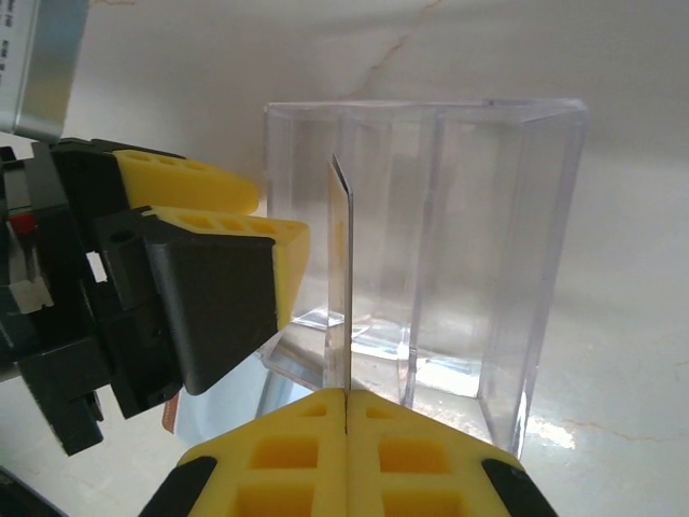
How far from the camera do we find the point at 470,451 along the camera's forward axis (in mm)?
65

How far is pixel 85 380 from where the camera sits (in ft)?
0.38

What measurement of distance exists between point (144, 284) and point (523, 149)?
13.6 cm

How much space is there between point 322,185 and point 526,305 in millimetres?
101

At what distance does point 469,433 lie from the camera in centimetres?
18.9

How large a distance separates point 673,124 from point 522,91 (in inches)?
1.89

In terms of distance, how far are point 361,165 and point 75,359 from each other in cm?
12.7

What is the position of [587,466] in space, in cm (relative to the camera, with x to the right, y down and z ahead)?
(9.9, 8.4, 16.9)

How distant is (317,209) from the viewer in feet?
0.65

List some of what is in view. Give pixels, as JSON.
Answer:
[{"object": "clear plastic box", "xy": [452, 248]}]

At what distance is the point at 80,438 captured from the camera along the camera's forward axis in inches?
4.76

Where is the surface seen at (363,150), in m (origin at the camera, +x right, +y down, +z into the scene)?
(0.009, -0.047, 0.183)

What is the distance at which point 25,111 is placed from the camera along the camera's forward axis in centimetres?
11.0

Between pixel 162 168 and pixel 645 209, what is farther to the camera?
pixel 162 168

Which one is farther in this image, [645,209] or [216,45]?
[216,45]

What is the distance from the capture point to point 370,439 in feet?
0.23

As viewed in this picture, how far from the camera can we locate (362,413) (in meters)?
0.08

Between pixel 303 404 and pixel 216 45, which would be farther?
pixel 216 45
